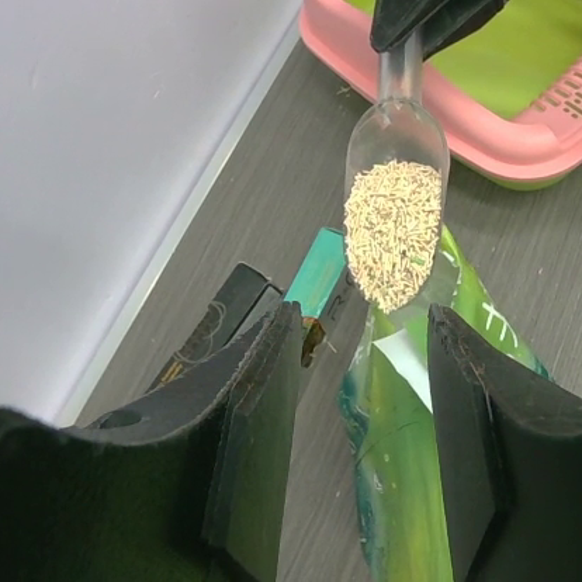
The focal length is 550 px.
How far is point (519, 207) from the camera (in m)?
0.543
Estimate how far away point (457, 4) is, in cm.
33.6
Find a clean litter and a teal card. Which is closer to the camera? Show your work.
Clean litter: pixel (392, 229), depth ≈ 30.3 cm
Teal card: pixel (309, 274), depth ≈ 51.8 cm
Depths: 30.3 < 51.8
Answer: clean litter
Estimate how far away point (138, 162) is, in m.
0.591
